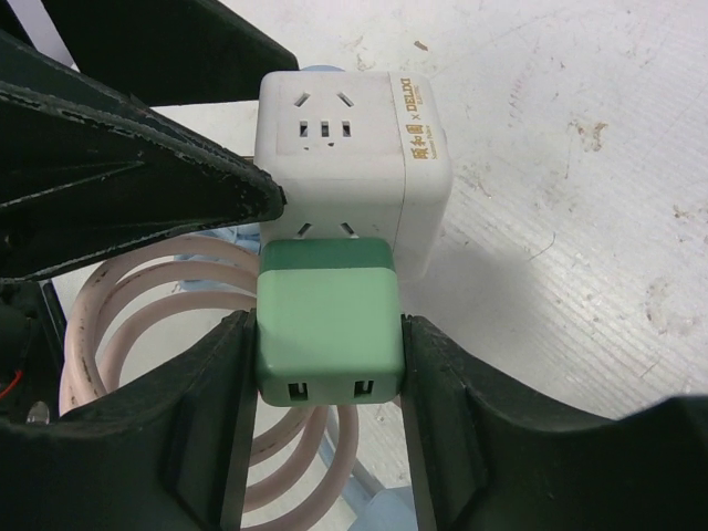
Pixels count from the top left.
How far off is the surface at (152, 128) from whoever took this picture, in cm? 10.9 cm
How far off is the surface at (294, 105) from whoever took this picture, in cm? 14.6 cm
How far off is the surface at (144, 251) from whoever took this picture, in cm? 15.6 cm
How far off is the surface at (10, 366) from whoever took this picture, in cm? 39.3 cm
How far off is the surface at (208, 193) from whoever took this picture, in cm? 12.4 cm
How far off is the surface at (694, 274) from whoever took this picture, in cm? 20.4 cm
